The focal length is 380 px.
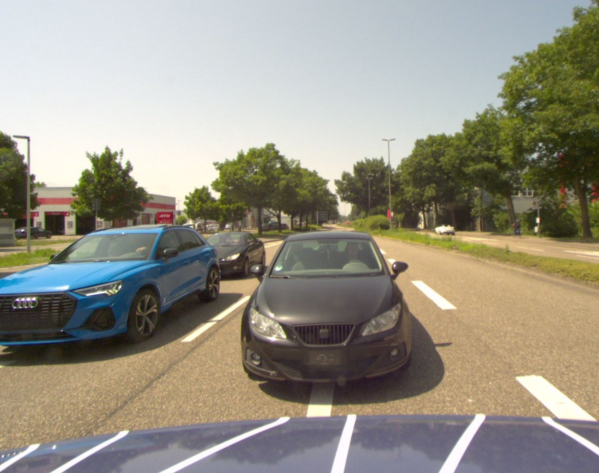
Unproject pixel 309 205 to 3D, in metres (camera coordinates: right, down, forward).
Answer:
(2.19, -5.48, 67.45)

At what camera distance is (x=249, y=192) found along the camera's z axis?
4355 centimetres

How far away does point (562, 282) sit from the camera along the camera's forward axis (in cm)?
823

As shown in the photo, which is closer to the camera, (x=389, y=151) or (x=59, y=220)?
(x=389, y=151)

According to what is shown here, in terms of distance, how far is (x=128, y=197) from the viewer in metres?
38.7

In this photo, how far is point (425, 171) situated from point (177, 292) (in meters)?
56.5

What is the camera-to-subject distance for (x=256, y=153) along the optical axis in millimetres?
43742

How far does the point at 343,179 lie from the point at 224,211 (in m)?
27.8

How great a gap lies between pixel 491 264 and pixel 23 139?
21.2 metres

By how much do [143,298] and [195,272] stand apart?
5.66 feet

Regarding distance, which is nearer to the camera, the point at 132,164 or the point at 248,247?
the point at 248,247

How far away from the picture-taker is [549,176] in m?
28.4

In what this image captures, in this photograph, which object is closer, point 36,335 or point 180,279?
point 36,335

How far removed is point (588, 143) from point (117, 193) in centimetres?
3804

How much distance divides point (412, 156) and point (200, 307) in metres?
60.0

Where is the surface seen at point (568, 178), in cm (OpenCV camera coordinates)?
(2055, -435, 2616)

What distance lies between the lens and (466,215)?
6300 cm

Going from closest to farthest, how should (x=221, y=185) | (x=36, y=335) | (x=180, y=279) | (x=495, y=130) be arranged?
(x=36, y=335)
(x=180, y=279)
(x=495, y=130)
(x=221, y=185)

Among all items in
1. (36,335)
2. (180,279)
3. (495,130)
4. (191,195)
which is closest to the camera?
(36,335)

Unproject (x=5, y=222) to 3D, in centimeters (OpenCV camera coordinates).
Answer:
(-1884, -98, 2790)

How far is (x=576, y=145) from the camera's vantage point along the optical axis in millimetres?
21874

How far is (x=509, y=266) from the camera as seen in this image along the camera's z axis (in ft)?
36.7

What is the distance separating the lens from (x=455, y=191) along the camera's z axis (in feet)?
204
